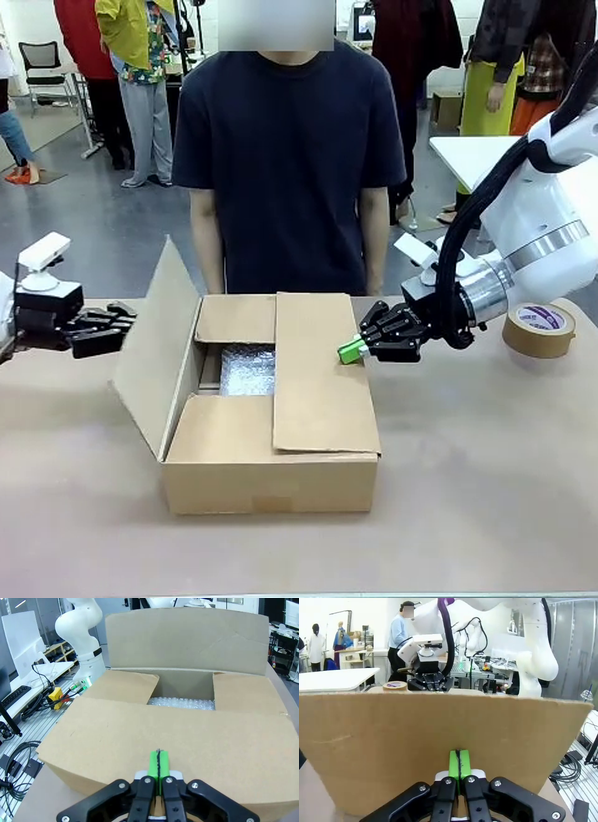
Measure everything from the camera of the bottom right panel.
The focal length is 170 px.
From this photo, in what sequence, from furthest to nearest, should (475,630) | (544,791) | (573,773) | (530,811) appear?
(475,630)
(573,773)
(544,791)
(530,811)

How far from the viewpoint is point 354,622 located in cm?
342.8

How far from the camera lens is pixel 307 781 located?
0.255m

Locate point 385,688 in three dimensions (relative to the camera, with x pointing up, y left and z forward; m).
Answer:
(0.121, 0.282, 0.775)

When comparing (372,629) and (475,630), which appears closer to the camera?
(475,630)

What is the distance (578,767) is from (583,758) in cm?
14.3

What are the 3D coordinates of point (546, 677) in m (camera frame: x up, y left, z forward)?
(0.156, -0.436, 0.624)

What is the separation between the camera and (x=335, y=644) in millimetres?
3458

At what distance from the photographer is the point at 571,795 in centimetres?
40.6

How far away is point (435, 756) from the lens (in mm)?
154

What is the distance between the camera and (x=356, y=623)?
11.308 feet

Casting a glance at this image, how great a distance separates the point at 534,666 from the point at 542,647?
95 millimetres

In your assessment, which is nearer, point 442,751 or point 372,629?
point 442,751

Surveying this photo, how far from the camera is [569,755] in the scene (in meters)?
0.578

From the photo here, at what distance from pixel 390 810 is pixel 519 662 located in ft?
2.683

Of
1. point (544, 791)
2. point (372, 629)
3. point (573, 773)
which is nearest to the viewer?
point (544, 791)

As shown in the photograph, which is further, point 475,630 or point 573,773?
point 475,630

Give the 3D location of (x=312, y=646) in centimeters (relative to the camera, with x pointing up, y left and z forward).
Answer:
(172.7, 341.3, 312.4)

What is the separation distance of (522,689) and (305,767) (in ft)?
2.807

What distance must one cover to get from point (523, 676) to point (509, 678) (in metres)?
1.549

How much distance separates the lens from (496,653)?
2634 millimetres

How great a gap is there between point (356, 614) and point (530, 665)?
4.404 metres

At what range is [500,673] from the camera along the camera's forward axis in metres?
2.181
